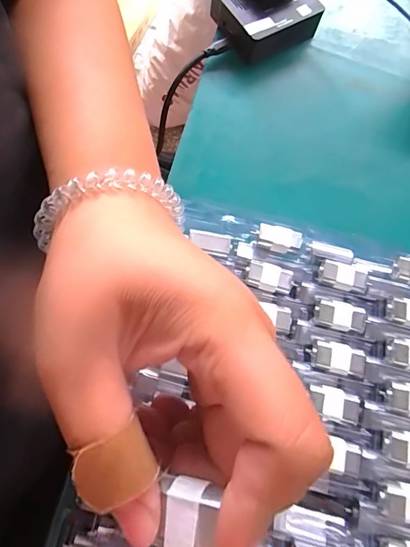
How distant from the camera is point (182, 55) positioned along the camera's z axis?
2.716ft

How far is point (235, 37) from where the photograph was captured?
322 mm

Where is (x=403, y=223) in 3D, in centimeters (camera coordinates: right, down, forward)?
(15.0, -4.4, 31.6)

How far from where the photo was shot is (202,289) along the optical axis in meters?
0.130

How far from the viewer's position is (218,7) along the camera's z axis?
313mm

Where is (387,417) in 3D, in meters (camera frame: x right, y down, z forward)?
(0.103, 0.072, 0.268)

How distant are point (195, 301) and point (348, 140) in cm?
24.8

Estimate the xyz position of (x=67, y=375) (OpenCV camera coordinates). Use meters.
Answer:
(-0.040, 0.026, 0.131)

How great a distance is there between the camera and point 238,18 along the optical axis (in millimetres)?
299

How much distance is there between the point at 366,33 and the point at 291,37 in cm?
8.4

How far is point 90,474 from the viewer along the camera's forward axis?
0.132 m

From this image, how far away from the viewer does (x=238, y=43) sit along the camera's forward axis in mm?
322

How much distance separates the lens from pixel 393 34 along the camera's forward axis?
341mm

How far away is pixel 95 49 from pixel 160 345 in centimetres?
15.4

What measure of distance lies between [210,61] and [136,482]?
0.308 meters

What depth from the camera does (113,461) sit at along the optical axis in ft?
0.434
